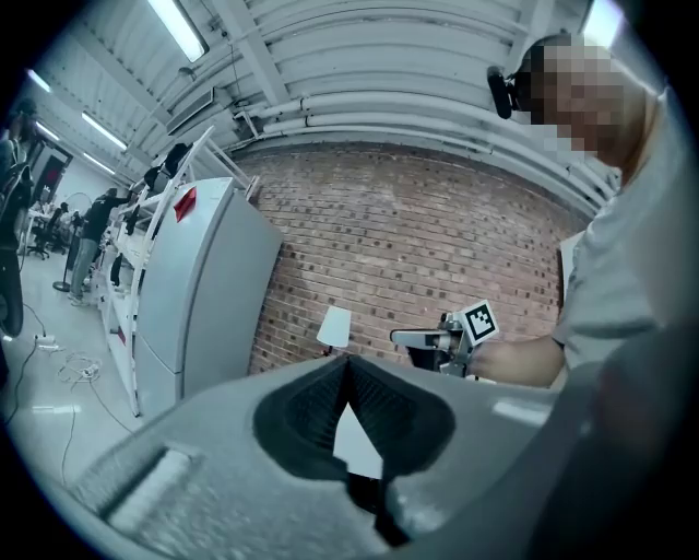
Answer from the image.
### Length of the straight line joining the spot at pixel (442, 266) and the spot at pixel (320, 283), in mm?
774 mm

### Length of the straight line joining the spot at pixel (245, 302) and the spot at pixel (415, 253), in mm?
1051 mm

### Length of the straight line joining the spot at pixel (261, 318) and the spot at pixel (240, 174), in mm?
1168 mm

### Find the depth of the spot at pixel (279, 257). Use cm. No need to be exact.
112 cm

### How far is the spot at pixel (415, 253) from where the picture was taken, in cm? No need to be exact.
98 cm

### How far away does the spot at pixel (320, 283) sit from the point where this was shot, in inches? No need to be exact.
41 in

